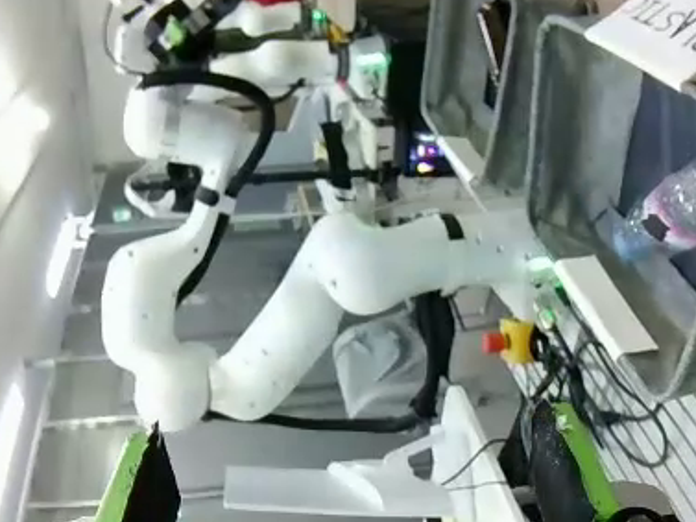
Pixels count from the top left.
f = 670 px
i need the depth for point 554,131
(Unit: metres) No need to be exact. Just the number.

0.6

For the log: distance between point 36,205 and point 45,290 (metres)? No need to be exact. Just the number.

0.5

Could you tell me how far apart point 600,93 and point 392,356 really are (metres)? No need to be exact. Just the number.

2.4

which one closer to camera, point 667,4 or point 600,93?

point 667,4

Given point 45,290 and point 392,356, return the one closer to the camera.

point 392,356

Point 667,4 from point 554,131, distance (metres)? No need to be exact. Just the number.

0.2

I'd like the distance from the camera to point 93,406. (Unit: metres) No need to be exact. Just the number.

3.7

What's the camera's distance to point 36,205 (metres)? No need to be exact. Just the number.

3.9

